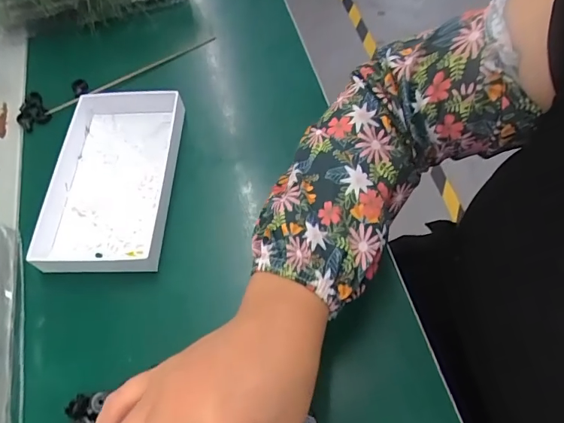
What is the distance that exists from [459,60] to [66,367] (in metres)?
0.349

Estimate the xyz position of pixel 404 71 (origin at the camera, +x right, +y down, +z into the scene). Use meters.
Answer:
(0.083, -0.095, 0.305)

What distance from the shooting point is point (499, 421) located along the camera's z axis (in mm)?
391

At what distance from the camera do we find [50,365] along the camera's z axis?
338 millimetres

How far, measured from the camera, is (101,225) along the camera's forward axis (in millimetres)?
387

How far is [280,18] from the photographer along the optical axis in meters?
0.572

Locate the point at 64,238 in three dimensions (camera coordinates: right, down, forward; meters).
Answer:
(-0.185, 0.023, 0.381)

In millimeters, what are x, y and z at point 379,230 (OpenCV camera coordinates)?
(62, 12, 288)

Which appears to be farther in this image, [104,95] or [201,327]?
[104,95]

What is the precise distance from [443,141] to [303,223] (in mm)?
117

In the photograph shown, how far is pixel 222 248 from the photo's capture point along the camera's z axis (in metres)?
0.379

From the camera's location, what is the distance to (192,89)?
462mm

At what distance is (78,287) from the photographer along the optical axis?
0.367m

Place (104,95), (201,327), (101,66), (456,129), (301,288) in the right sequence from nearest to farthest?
(301,288)
(456,129)
(201,327)
(104,95)
(101,66)

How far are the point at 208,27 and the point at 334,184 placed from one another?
36.2 centimetres

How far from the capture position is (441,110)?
29.3 cm

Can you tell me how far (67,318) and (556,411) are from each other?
41.3 centimetres

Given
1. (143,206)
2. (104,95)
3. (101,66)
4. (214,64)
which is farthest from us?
(101,66)

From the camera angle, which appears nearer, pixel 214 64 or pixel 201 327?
pixel 201 327

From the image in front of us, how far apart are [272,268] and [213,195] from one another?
0.493 feet

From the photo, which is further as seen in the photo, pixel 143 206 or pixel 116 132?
pixel 116 132

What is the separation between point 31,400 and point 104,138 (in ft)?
0.777

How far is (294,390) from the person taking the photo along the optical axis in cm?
22.3
